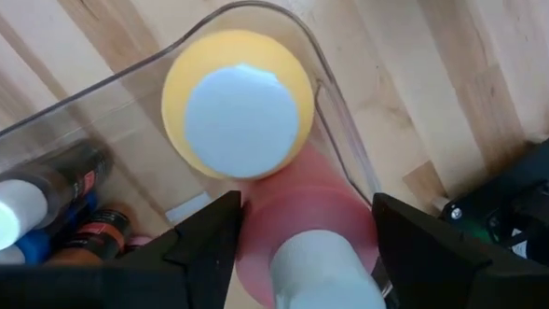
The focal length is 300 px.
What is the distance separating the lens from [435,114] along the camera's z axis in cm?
25.7

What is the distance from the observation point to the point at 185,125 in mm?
88

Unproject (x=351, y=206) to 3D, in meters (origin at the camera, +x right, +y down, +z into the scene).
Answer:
(0.024, 0.016, 0.094)

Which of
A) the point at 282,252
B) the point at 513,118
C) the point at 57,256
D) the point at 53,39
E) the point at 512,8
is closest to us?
the point at 282,252

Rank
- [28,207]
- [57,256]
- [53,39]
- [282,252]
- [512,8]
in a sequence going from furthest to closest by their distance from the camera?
[512,8]
[53,39]
[57,256]
[28,207]
[282,252]

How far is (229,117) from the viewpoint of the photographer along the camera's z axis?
88 mm

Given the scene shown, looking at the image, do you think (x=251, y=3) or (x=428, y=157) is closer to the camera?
(x=251, y=3)

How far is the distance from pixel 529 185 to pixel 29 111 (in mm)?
405

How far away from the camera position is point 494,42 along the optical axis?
0.809 feet

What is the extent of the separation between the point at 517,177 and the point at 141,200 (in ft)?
1.043

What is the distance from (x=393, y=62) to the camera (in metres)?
0.241

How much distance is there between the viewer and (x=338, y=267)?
0.073m

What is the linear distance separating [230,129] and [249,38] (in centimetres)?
2.9

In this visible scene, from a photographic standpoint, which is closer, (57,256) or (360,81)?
(57,256)

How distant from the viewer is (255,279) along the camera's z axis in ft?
0.315

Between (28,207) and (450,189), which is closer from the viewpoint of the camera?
(28,207)

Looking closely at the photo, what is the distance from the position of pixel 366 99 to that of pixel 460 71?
0.085 metres

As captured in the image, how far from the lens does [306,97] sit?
0.330ft

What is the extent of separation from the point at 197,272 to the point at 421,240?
5.4 cm

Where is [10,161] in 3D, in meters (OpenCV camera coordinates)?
(-0.197, 0.005, 0.227)

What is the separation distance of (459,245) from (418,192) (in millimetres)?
228

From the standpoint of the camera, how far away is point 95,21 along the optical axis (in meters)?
0.209

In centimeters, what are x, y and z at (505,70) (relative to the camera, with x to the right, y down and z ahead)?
(19.9, -7.2, 25.4)
